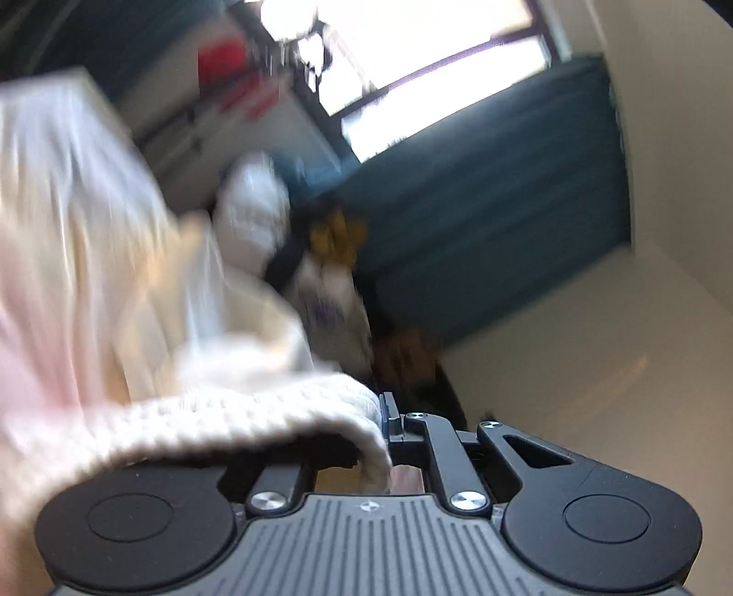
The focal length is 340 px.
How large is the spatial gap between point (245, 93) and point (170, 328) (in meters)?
1.090

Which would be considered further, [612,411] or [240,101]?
[612,411]

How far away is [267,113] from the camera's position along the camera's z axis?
4.167ft

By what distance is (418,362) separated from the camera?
6.153 ft

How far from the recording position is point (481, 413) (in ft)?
6.514

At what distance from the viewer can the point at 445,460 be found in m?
0.077

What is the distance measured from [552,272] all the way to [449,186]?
3.300 feet

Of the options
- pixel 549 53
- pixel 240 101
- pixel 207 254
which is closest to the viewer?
pixel 207 254

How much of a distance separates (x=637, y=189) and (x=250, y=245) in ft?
7.653

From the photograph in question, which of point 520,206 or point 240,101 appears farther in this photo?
point 520,206

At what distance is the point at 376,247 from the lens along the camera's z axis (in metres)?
1.753

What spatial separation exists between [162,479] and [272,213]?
3.611 ft

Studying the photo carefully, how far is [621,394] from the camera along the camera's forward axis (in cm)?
154.2

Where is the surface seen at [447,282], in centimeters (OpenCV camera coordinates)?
(46.7, -22.0, 198.9)

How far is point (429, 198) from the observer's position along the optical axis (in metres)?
1.621

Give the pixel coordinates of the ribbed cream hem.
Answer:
(229, 412)

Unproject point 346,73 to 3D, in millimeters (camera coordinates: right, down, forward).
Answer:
(-105, -1208, 1374)

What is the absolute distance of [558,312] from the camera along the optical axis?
2.080 m
